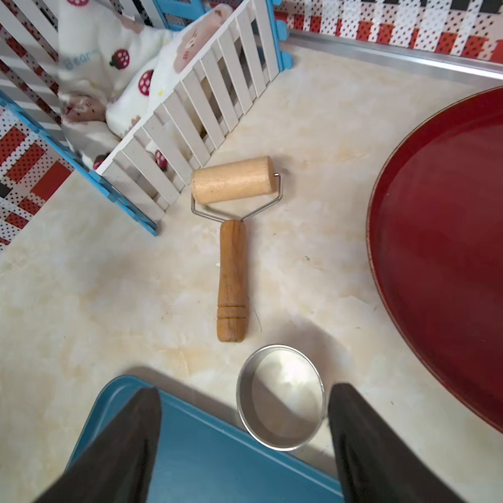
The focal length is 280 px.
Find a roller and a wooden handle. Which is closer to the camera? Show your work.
Roller: pixel (245, 179), depth ≈ 31.9 cm
Wooden handle: pixel (234, 302), depth ≈ 27.6 cm
Depths: 27.6 < 31.9
Answer: wooden handle
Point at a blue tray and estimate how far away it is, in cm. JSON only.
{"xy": [211, 465], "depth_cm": 24.6}
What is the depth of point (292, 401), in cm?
25.0
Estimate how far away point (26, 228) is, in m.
0.447
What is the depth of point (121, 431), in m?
0.077
